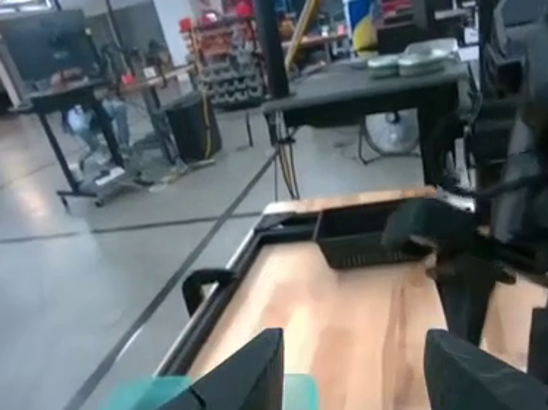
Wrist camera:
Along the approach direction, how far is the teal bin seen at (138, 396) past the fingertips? The teal bin seen at (138, 396) is 25.1 centimeters ahead.
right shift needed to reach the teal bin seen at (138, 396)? No.
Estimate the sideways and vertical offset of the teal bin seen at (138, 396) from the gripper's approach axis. In the gripper's own frame, pointing the fingers straight at the teal bin seen at (138, 396) calls for a shift of 16.3 centimeters left and 19.1 centimeters down.
